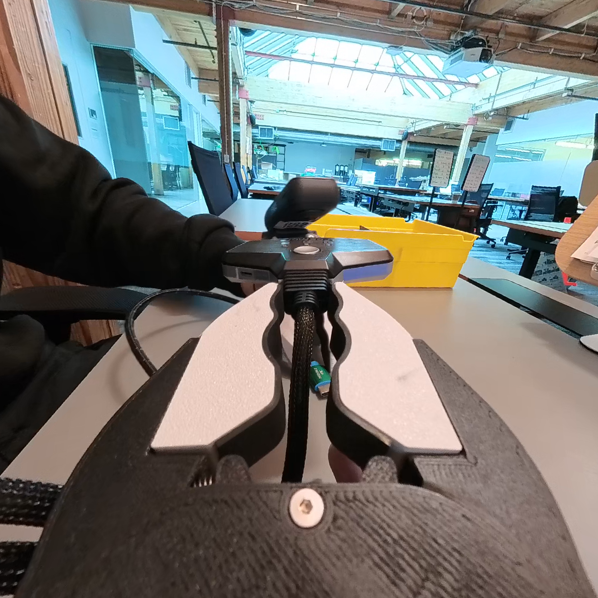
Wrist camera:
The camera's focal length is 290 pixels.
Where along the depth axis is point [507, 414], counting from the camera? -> 245 millimeters
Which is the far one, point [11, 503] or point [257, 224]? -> point [257, 224]
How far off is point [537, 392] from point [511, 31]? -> 6789 millimeters
